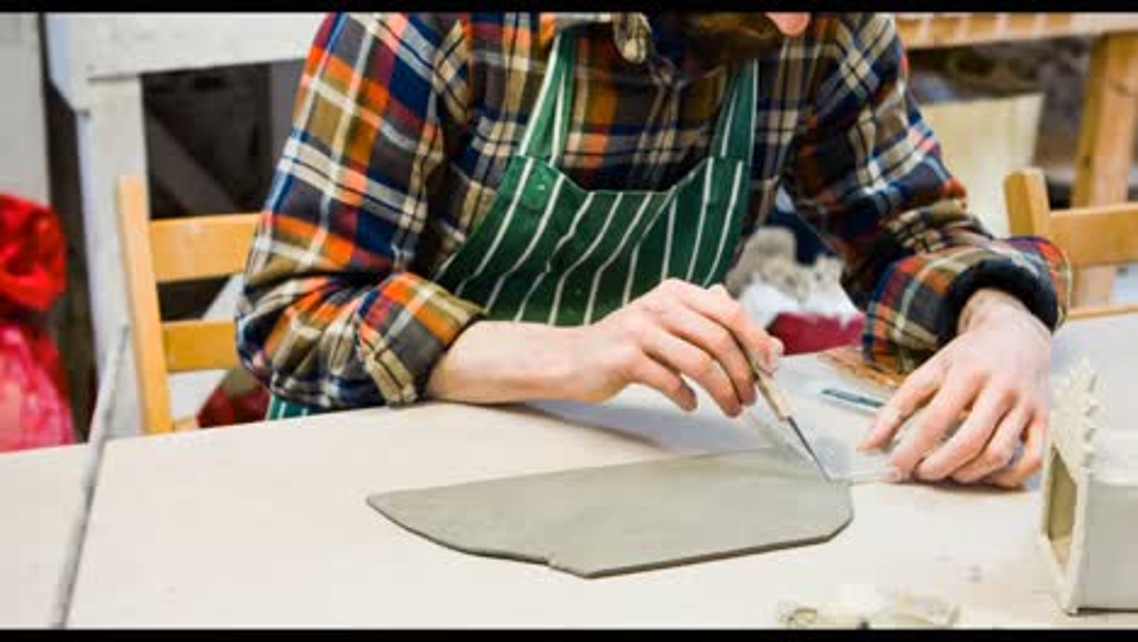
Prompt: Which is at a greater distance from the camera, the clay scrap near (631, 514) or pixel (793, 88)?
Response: pixel (793, 88)

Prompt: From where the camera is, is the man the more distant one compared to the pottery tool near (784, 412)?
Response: yep

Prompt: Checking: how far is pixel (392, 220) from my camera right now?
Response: 1.80 meters

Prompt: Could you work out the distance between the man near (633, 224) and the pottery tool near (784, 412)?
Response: 0.31 meters

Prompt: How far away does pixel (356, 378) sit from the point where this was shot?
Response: 1.74 meters

